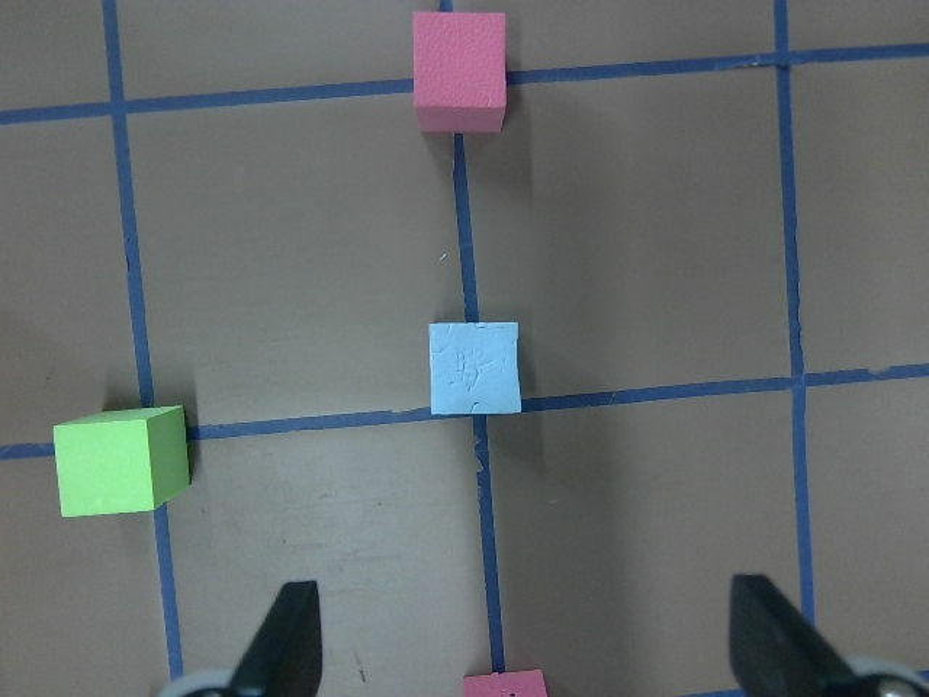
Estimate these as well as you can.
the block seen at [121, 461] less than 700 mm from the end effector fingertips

yes

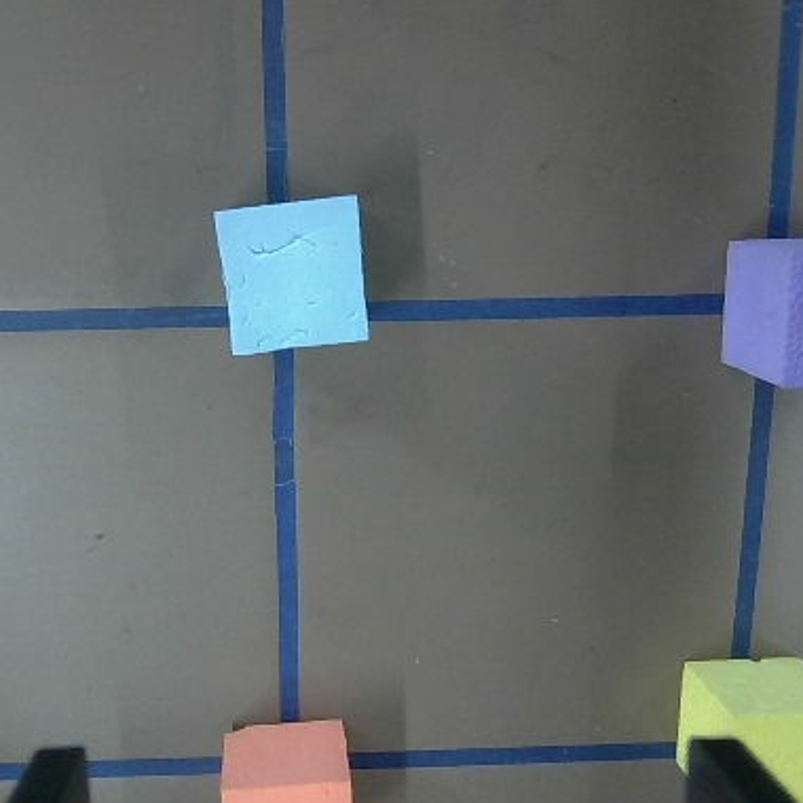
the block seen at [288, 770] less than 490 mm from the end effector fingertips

yes

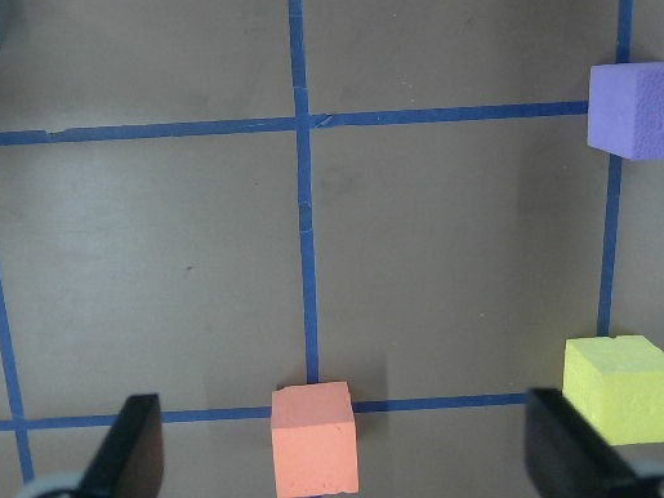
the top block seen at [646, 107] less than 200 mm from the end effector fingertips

no

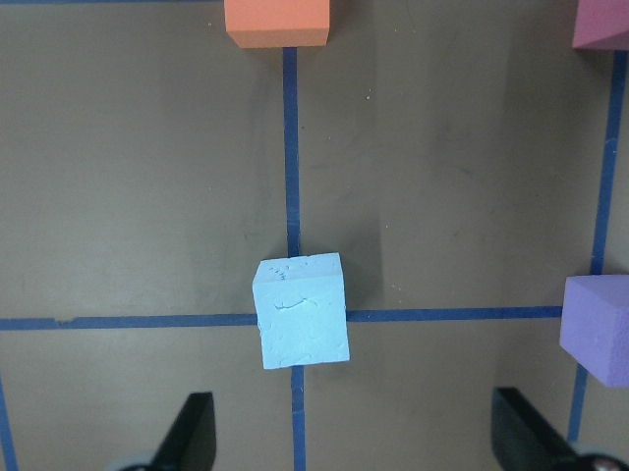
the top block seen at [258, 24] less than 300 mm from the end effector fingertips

yes

